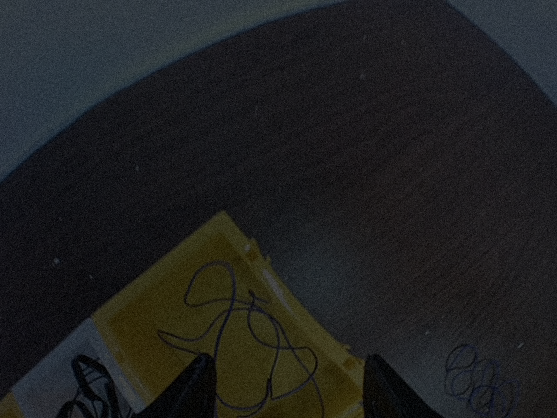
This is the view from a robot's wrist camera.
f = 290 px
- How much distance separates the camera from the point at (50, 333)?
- I'd say 22.5 cm.
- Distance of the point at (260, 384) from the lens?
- Approximately 21.7 cm.
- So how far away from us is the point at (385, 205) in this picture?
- Around 27.0 cm.
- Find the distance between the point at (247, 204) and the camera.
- Roughly 27.0 cm.
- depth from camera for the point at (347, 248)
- The depth is 25.7 cm.
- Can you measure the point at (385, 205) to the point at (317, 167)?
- It's about 7.5 cm.
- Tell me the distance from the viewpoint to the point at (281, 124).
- 29.8 cm or so.
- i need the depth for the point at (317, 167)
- About 28.2 cm.
